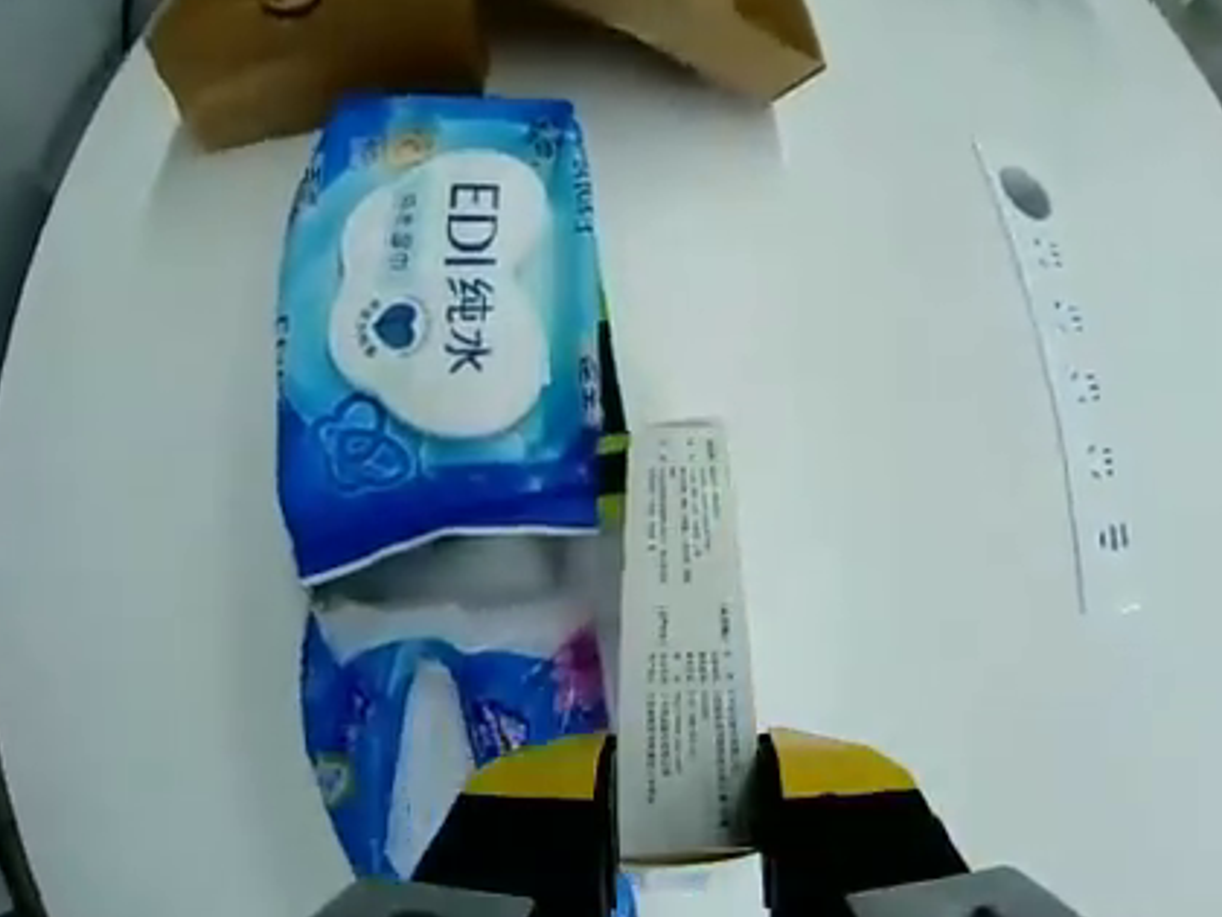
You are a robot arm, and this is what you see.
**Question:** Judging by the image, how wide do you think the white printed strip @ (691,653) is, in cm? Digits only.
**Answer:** 2.6

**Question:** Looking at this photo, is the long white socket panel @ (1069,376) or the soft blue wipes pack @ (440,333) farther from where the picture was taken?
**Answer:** long white socket panel

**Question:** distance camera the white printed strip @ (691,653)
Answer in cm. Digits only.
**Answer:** 12.1

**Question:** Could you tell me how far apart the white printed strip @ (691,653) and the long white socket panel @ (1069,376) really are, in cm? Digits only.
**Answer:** 27.6

